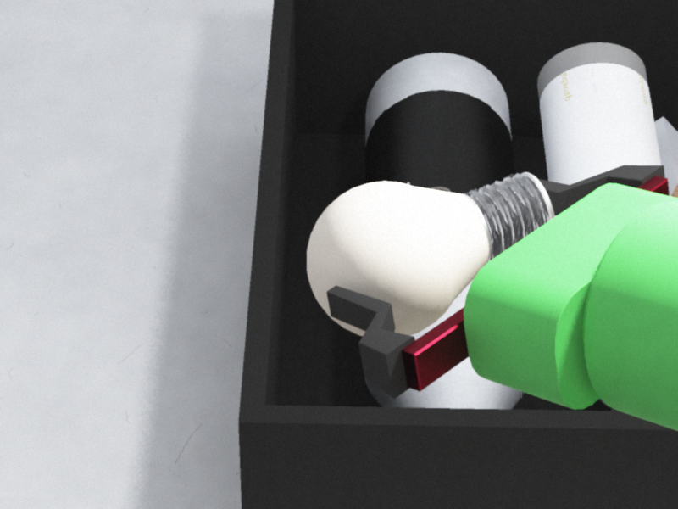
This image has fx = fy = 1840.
Prompt: ok so the point at (65, 337) and the bulb at (419, 243), which one is further away from the camera in this shot
A. the point at (65, 337)
B. the bulb at (419, 243)
Response: A

Prompt: Quick one: the point at (586, 11) or the point at (86, 444), which is farther out from the camera?
A. the point at (86, 444)
B. the point at (586, 11)
Response: B

Prompt: How far is the point at (342, 181) from me, looking through this camera?
A. 52.9cm
B. 116.0cm
C. 24.1cm
Response: B

Prompt: How far is the point at (477, 36) from where the picture was taken?
A. 460.9cm
B. 230.3cm
C. 115.1cm
Response: C

Prompt: Is it more than 200cm from the camera to the point at (396, 173)?
A. Yes
B. No
Response: B

Prompt: What's the z-distance of the point at (185, 397) from the camera?
A. 50.4cm
B. 101.1cm
Response: B

